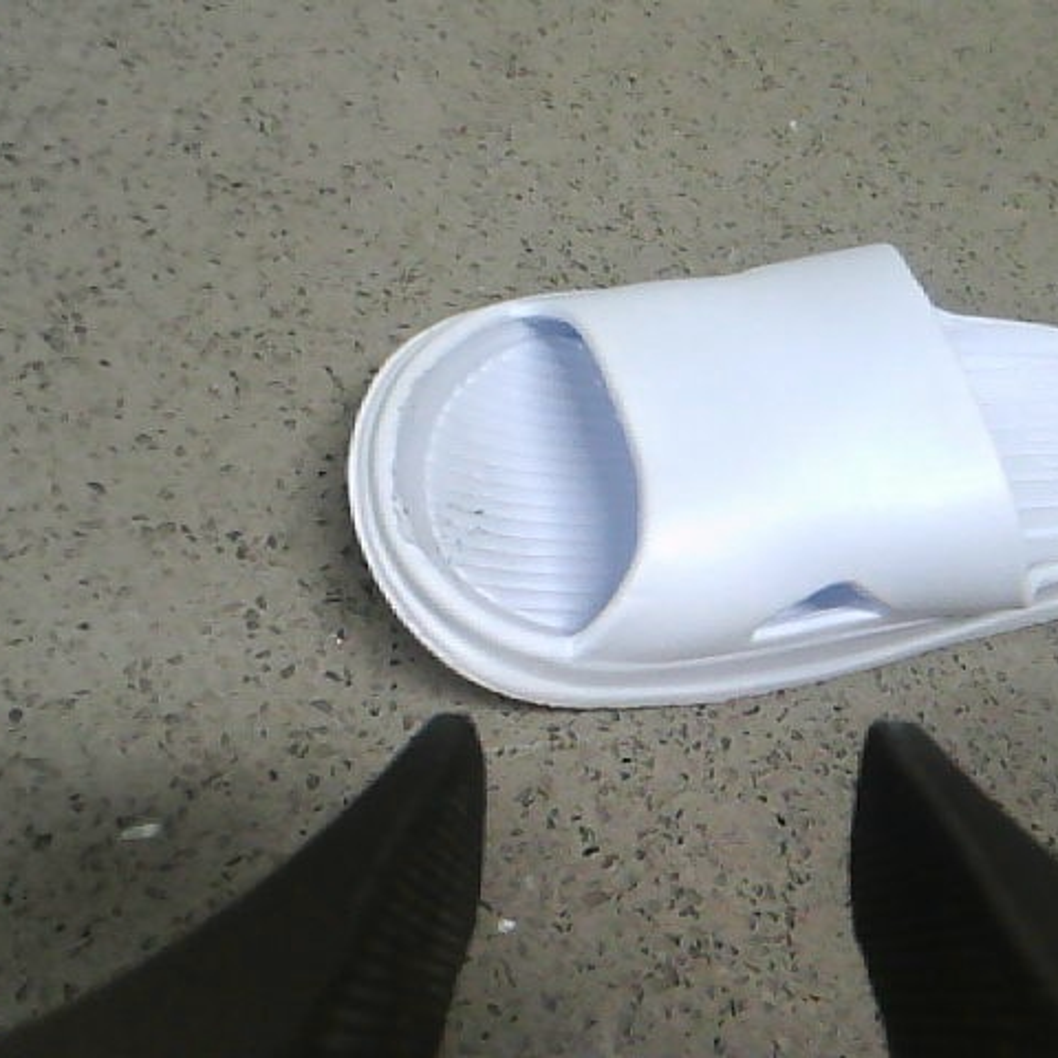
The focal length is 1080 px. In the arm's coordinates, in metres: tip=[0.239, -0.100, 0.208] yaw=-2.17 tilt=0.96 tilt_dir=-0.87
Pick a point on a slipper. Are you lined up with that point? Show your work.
Slipper: pixel (779, 474)
Where the gripper would land if lowered straight down: (464, 937)
Error right in the image ≈ 0.040 m
Error up in the image ≈ 0.078 m
Image right, in the arm's axes = (cos(yaw), sin(yaw)) = (cos(-2.17), sin(-2.17)) = (-0.564, -0.826)
Image up, in the arm's axes = (-sin(yaw), cos(yaw)) = (0.826, -0.564)
Move = error right × image right + error up × image up = 0.040 × (-0.564, -0.826) + 0.078 × (0.826, -0.564) = (0.042, -0.077) m
New position = tip + move = (0.239, -0.100) + (0.042, -0.077) = (0.281, -0.177) m
Length of the move = √(0.042² + (-0.077)²) = 0.088 m
Lined up (within 0.02 m)? 0.088 ≥ 0.02, so no
